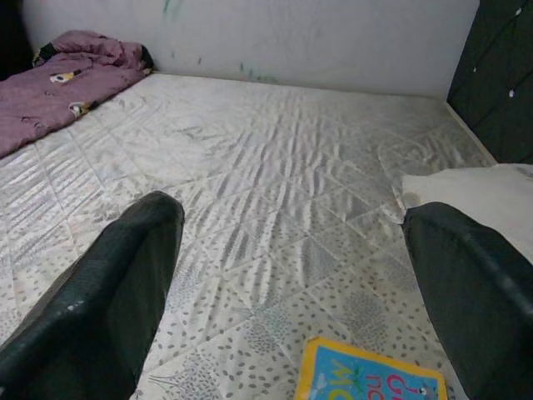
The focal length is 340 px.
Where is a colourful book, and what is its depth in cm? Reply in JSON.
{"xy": [370, 373], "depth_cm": 46.3}
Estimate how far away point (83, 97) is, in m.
1.19
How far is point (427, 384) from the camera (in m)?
0.46
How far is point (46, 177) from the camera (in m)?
0.82
